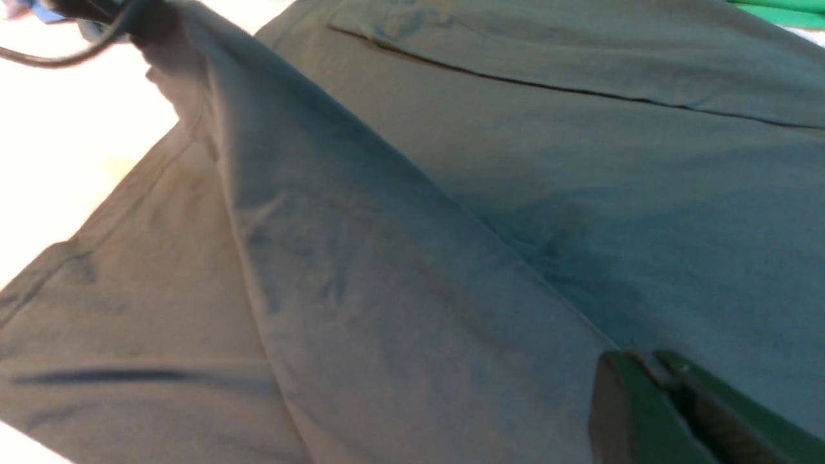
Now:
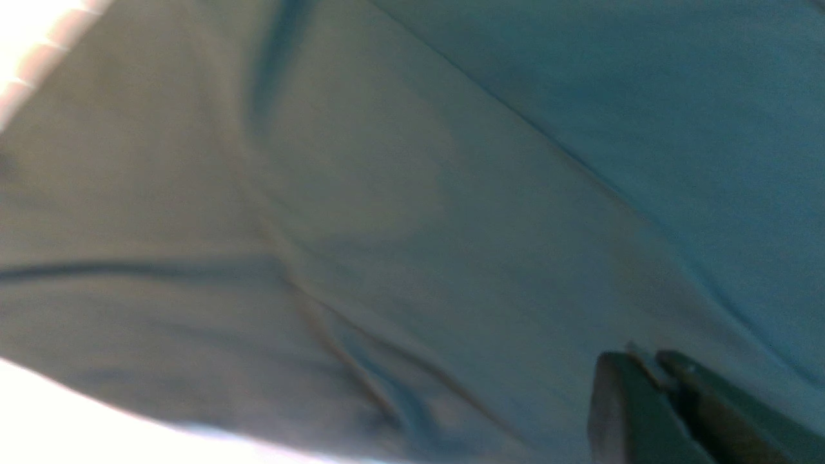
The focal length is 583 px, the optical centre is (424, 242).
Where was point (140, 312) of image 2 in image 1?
[211, 428]
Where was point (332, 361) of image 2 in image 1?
out of view
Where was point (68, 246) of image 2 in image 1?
[154, 358]
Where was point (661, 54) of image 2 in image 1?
[730, 211]
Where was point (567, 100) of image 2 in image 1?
[637, 249]
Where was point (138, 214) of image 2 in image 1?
[221, 332]
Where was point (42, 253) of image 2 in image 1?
[129, 363]
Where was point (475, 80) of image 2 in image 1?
[547, 225]
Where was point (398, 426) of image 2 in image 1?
out of view
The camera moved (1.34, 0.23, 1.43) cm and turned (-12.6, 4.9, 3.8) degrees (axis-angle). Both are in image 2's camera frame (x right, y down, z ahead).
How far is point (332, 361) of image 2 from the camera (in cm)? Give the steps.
Same point in image 1: out of view, so can't triangulate
Depth: about 33.5 cm
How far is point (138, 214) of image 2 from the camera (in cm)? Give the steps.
Same point in image 1: (221, 332)
Lens distortion: small
With the camera's turn undone = (221, 332) rotated by (12.6, -4.9, -3.8) degrees = (168, 219)
Parallax in x = 168 - 138 = 30 px
Pixels from centre = 168 - 424 = -256 px
Depth = (focal length * move right - pixels from centre * move ahead) / parallax = (583 * 1.34 - (-256) * 1.43) / 30 = (781.22 - (-366.08)) / 30 = 1147.3 / 30 = 38.2 cm
